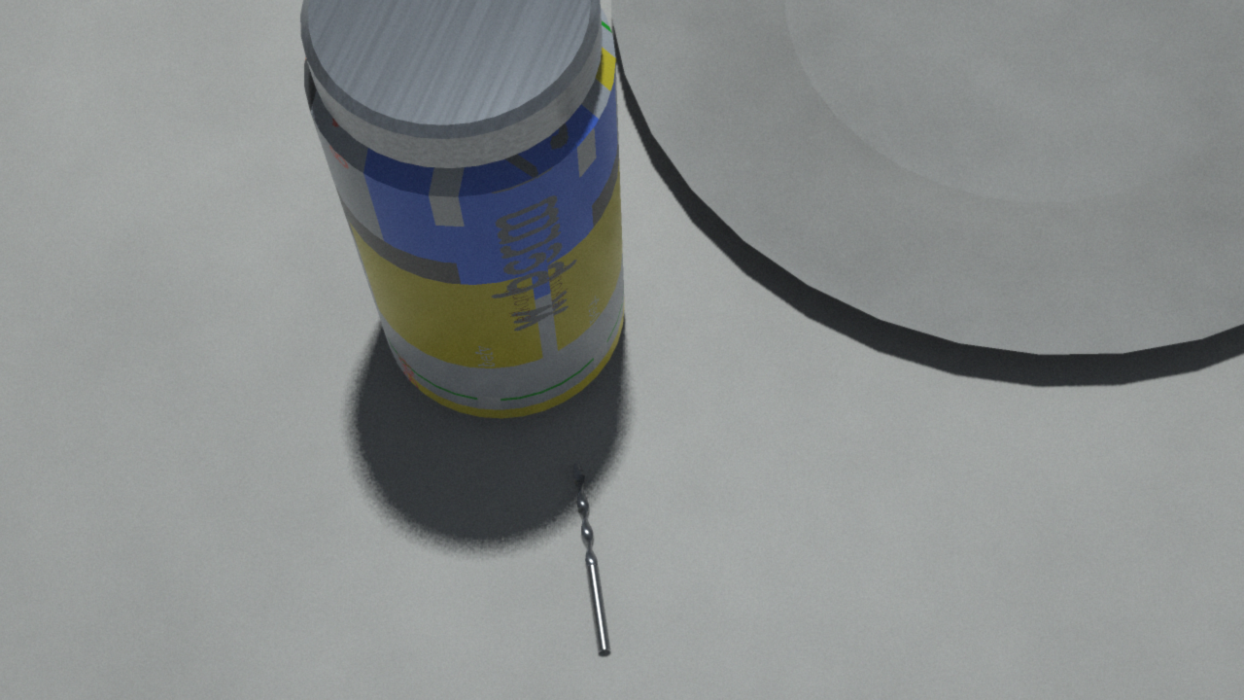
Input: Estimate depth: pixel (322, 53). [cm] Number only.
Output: 33.5
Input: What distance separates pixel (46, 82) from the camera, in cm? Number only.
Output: 50.8
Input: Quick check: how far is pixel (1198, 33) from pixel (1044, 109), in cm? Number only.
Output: 5.7
